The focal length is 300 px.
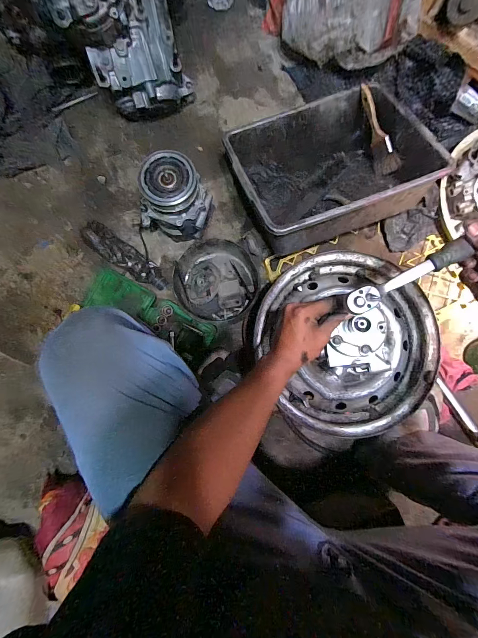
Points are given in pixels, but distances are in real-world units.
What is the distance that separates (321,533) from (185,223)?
58.4cm

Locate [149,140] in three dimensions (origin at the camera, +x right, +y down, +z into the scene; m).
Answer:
(-0.229, -0.460, 0.780)

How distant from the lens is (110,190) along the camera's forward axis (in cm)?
77.3

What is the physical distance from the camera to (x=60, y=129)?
0.768 meters

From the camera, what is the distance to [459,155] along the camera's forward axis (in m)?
0.733

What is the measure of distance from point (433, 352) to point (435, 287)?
23.3 centimetres

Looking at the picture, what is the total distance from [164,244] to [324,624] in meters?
0.740

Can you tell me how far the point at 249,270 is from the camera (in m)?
0.738

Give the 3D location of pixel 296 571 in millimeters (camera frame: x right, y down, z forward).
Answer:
(68, 301, 362)

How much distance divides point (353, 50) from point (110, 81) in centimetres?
56.1

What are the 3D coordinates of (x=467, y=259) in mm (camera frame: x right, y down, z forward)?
(287, -75, 381)

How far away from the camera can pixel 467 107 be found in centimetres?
72.1

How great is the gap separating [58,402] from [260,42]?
0.980 m

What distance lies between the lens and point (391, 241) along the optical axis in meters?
0.755

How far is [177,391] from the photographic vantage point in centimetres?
36.3

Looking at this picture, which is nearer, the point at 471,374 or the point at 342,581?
the point at 342,581

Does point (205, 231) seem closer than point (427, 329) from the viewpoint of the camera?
No

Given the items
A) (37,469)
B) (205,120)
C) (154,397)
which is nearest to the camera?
(154,397)

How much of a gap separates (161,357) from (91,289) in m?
0.486

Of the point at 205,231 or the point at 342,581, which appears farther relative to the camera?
the point at 205,231

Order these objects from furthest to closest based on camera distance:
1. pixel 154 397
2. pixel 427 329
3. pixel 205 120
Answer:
pixel 205 120
pixel 427 329
pixel 154 397

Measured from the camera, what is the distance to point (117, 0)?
0.556m

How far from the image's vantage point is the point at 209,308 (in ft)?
2.389
